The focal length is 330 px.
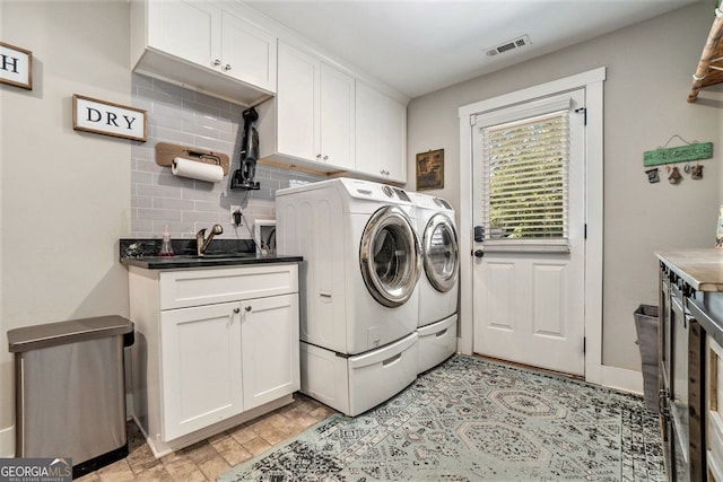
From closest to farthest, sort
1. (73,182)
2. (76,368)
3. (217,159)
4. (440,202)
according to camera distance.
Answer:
(76,368) → (73,182) → (217,159) → (440,202)

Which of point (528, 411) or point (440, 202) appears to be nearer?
point (528, 411)

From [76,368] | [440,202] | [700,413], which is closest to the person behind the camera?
[700,413]

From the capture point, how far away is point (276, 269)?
2006 mm

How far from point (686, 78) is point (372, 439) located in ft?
9.59

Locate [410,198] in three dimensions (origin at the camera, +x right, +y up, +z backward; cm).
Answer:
(37, 32, -253)

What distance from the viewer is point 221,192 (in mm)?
2408

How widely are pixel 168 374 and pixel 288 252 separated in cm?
104

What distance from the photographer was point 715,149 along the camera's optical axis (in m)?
2.04

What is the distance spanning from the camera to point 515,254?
281cm

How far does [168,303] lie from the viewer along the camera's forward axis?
1.58 metres

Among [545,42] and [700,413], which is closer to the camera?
[700,413]

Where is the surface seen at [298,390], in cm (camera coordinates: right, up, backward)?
(-40, -94, -212)

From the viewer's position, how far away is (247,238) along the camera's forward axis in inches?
100

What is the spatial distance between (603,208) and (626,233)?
223 mm

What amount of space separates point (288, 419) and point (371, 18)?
8.56 feet

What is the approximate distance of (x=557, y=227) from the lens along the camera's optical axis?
8.60 ft

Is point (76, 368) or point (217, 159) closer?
point (76, 368)

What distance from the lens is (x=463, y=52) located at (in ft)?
8.67

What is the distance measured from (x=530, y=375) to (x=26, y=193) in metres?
3.38

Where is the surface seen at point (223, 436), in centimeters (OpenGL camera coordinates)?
(-75, -105, -180)

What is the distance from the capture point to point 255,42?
2230 millimetres

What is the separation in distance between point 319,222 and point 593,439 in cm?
191
